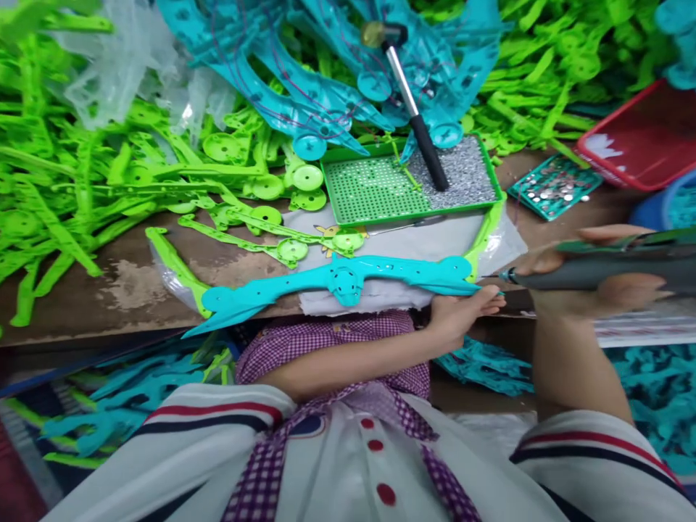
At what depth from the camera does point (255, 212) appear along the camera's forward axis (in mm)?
341

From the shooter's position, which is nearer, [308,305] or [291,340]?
[308,305]

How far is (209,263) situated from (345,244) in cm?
21.2

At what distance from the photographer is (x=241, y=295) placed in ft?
1.041

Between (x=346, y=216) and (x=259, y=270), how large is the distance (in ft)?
0.565

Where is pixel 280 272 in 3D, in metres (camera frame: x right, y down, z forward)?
(-0.102, 0.024, 0.348)

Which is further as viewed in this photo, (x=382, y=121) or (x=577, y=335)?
(x=382, y=121)

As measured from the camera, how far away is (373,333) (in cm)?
43.4

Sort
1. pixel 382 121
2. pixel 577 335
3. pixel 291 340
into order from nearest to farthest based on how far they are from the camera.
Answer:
pixel 577 335 < pixel 382 121 < pixel 291 340

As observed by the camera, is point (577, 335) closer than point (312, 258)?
Yes

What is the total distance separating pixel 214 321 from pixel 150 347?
30.17 inches

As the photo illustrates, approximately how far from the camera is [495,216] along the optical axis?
33.3 cm

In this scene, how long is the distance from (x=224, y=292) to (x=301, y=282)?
10.8 centimetres

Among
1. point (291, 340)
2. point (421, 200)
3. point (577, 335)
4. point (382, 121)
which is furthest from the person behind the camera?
point (291, 340)

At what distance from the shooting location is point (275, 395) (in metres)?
0.243

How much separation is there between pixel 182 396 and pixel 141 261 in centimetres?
26.9

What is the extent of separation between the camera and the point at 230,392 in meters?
0.233

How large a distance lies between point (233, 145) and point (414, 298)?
37.3 cm

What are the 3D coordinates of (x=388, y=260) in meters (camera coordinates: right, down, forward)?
(0.058, -0.001, 0.326)

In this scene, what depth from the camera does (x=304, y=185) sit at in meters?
0.331

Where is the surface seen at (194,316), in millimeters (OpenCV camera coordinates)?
(-229, 110, 345)

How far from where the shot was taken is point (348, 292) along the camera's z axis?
313mm

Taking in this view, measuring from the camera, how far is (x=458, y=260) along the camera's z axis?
318 millimetres
